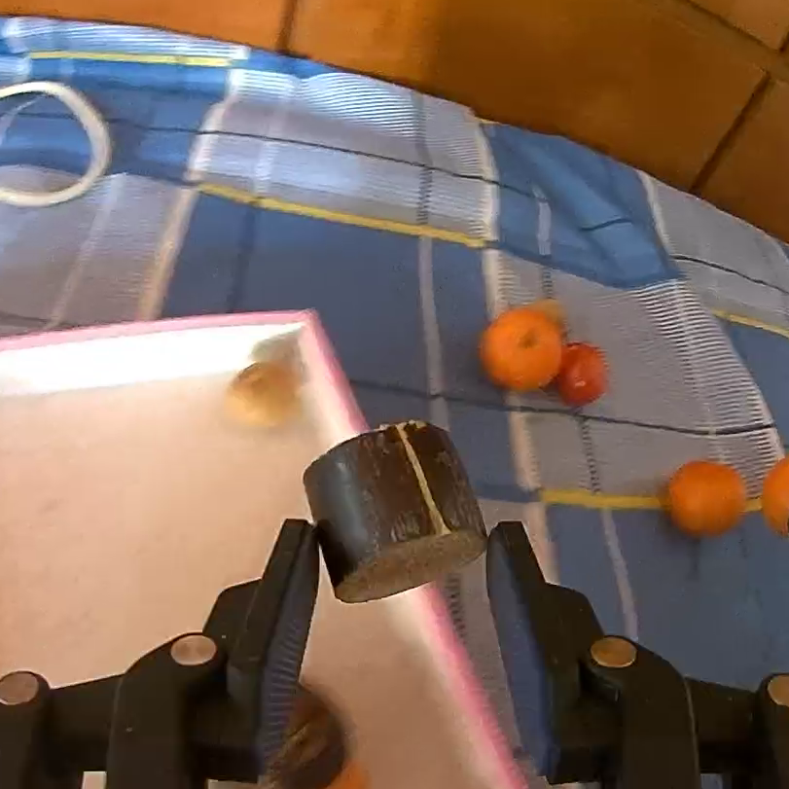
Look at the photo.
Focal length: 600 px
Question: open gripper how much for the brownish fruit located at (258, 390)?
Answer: 27 millimetres

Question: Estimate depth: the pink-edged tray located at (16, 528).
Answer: 168 millimetres

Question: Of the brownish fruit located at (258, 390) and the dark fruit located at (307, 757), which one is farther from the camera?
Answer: The brownish fruit

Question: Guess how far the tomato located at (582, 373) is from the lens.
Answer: 275 millimetres

